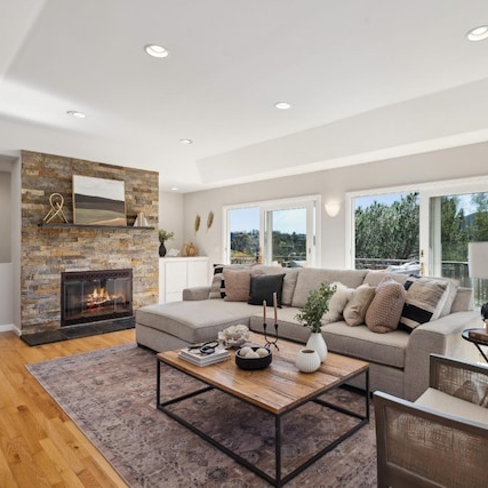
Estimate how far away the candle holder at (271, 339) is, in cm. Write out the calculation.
Endpoints: (274, 323), (277, 351)
Physical size: about 21.2 cm
Size in the image = sqrt((277 - 274)^2 + (351 - 323)^2) = 28 px
Focal length: about 360 px
Depth = focal length * physical size / size in the image = 360 * 21.2 / 28 = 272.6 cm
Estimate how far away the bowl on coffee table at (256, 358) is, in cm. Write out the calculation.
Endpoints: (234, 358), (272, 358)
Physical size: about 24.2 cm
Size in the image = 272 - 234 = 38 px
Depth = focal length * physical size / size in the image = 360 * 24.2 / 38 = 229.3 cm
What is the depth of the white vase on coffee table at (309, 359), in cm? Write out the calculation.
Endpoints: (295, 361), (321, 361)
Physical size: about 15.7 cm
Size in the image = 321 - 295 = 26 px
Depth = focal length * physical size / size in the image = 360 * 15.7 / 26 = 217.4 cm
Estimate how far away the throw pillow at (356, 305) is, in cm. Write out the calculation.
Endpoints: (366, 284), (349, 326)
Physical size: about 40.0 cm
Size in the image = sqrt((366 - 349)^2 + (326 - 284)^2) = 45 px
Depth = focal length * physical size / size in the image = 360 * 40.0 / 45 = 320.0 cm
